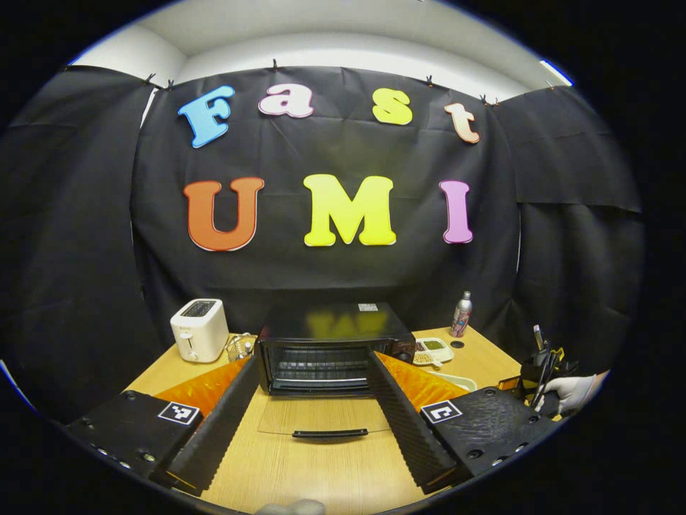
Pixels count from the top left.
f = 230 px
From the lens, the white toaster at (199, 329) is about 17.9 in away.
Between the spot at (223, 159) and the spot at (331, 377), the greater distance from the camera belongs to the spot at (223, 159).
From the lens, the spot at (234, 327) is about 27.9 in away.
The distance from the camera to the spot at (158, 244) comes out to 24.0 in.
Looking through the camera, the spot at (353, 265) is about 30.3 in away.
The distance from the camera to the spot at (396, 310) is 32.0 in.
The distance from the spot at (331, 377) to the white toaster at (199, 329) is 13.7 in.
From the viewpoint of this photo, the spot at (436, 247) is 32.1 in away.
